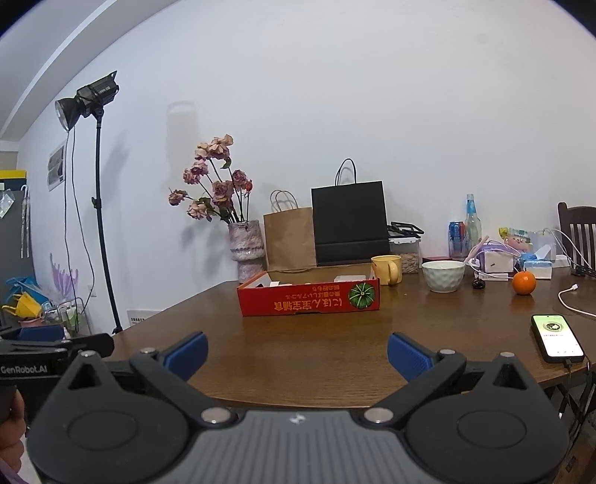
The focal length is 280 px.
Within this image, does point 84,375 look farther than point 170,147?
No

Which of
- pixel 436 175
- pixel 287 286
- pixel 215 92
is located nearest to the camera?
pixel 287 286

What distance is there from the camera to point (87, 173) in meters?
1.368

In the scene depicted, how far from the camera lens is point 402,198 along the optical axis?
0.959 m

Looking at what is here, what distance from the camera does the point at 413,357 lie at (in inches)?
3.96

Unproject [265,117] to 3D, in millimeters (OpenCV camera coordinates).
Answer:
(-141, -634, 1031)

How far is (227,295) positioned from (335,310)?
0.418 meters

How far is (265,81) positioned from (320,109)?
0.295 metres

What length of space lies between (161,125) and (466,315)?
1498mm

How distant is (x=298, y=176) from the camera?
104.5 centimetres

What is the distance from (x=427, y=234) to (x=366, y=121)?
1.603 feet

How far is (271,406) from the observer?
1.005 ft

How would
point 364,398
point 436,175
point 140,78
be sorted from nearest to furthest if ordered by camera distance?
point 364,398, point 436,175, point 140,78

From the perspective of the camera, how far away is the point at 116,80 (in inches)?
46.91

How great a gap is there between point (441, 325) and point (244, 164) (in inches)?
38.17

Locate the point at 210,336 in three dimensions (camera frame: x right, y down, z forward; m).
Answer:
(-0.185, 0.140, 0.546)

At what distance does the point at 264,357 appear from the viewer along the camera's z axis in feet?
1.432

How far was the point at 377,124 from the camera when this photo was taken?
926 millimetres

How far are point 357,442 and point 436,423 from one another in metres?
0.019

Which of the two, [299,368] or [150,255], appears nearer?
[299,368]

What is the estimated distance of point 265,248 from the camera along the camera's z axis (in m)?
1.100

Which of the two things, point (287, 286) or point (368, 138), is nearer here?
point (287, 286)

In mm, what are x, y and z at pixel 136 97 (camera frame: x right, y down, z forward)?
(-946, -996, 1176)
